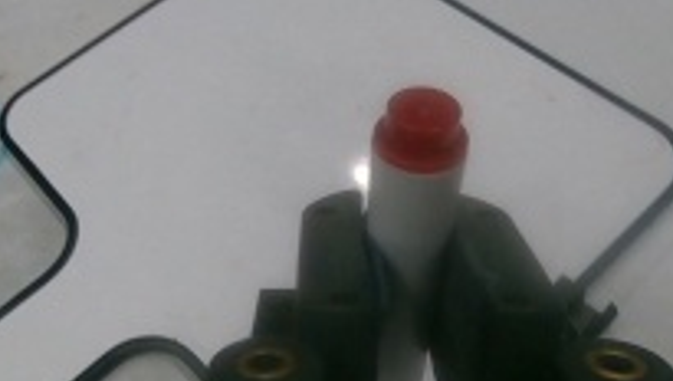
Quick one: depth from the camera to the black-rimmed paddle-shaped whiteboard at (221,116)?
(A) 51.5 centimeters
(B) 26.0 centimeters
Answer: B
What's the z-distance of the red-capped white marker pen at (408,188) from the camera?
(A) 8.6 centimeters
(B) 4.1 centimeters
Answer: A
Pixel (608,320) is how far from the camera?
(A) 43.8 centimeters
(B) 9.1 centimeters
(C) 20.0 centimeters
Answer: C
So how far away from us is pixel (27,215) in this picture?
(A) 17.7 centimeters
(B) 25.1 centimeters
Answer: B
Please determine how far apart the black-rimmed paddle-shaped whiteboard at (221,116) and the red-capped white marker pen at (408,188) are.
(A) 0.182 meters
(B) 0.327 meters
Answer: A
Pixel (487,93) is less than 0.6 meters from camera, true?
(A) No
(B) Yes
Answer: B
